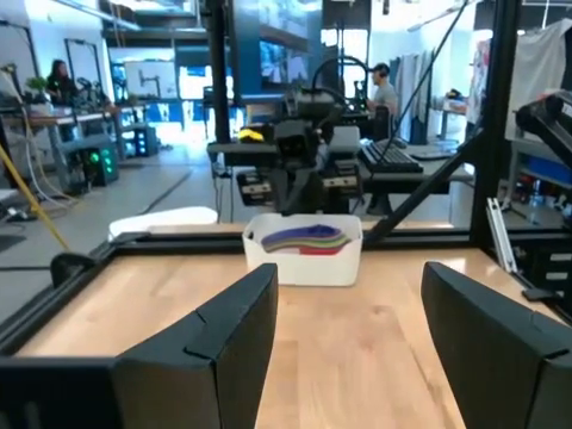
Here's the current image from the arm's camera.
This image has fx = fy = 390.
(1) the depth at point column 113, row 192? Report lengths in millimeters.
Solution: approx. 4508 mm
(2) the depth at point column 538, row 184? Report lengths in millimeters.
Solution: approx. 3483 mm
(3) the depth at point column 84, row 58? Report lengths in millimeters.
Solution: approx. 5404 mm
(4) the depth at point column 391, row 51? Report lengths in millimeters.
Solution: approx. 4920 mm
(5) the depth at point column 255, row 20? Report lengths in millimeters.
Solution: approx. 1096 mm
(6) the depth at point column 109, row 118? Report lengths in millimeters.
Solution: approx. 5292 mm
